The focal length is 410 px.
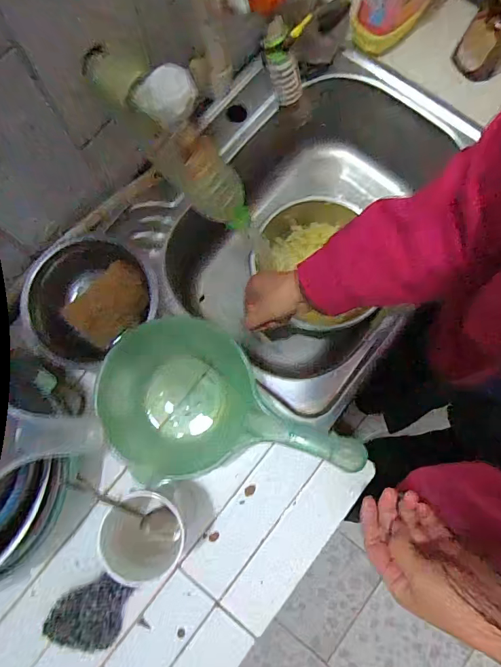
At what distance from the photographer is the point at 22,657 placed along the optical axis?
0.458 m

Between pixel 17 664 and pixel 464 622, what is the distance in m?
0.473

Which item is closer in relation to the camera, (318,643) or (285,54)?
(285,54)

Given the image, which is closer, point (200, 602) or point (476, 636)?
point (476, 636)

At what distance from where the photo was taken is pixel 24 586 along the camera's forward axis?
0.474 m

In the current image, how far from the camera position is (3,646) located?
462 mm

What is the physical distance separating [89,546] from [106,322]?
0.268 m

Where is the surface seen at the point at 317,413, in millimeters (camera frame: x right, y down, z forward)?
(83, 100, 505)

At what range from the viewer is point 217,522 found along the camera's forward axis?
0.489 metres

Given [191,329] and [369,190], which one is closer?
[191,329]

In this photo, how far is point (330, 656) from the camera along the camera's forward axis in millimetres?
1098

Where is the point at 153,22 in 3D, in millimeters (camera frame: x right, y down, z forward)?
(-107, -345, 452)

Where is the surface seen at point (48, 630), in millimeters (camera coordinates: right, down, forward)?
(-221, 325, 446)

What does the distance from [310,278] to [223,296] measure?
0.265m

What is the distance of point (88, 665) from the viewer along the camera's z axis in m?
0.455

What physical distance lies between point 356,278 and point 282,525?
0.302 meters

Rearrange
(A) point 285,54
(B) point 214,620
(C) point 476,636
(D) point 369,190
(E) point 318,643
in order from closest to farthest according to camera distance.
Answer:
(C) point 476,636, (A) point 285,54, (B) point 214,620, (D) point 369,190, (E) point 318,643

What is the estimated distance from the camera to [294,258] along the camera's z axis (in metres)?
0.668

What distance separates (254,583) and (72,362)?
0.337 meters

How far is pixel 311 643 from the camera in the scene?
1106 millimetres

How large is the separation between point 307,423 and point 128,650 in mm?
322

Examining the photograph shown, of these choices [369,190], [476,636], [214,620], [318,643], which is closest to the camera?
[476,636]

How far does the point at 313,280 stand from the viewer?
0.458 metres
